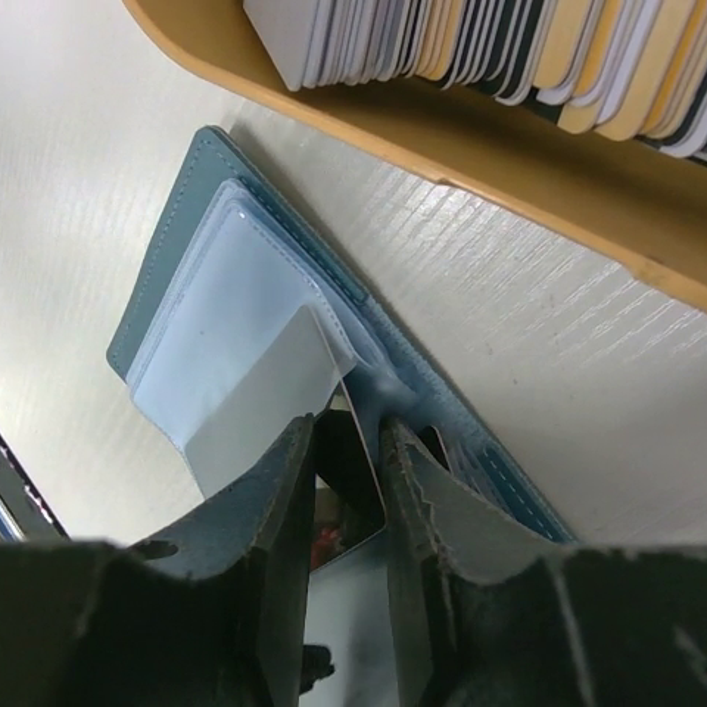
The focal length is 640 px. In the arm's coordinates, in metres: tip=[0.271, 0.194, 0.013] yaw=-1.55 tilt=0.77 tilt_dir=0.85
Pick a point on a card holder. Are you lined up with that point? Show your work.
Card holder: at (485, 467)
Spot straight below the gripper: (347, 427)
Offset right in the image ≈ 0.032 m
Offset up in the image ≈ -0.003 m
Image right, in the arm's axes = (cos(yaw), sin(yaw)) = (cos(-1.55), sin(-1.55)) = (0.021, -1.000)
Image up, in the arm's axes = (-sin(yaw), cos(yaw)) = (1.000, 0.021)
Move = offset right × image right + offset up × image up = 0.032 × (0.021, -1.000) + (-0.003) × (1.000, 0.021) = (-0.002, -0.032) m
Target = tip + move = (0.271, 0.194) + (-0.002, -0.032) = (0.269, 0.162) m
Length of the move = √((-0.002)² + (-0.032)²) = 0.032 m
Lined up (within 0.02 m)? 0.032 ≥ 0.02, so no
